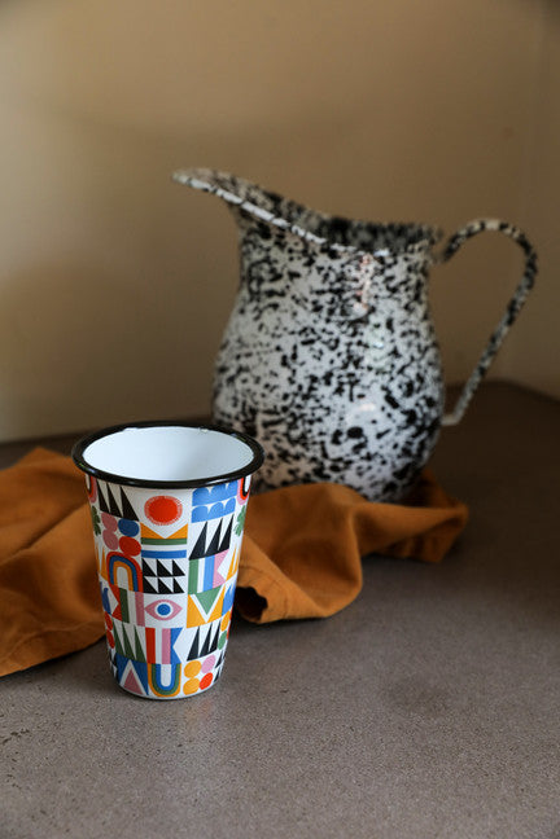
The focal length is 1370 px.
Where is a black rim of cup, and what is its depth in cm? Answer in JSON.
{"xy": [166, 483], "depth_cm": 70.3}
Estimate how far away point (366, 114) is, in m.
1.165
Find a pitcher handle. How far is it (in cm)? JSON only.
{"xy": [508, 312], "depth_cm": 94.5}
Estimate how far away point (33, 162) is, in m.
1.044
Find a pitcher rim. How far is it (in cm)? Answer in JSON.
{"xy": [302, 233], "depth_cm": 87.3}
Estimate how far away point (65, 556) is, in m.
0.820
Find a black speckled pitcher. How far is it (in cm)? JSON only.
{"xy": [337, 341], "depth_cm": 89.9}
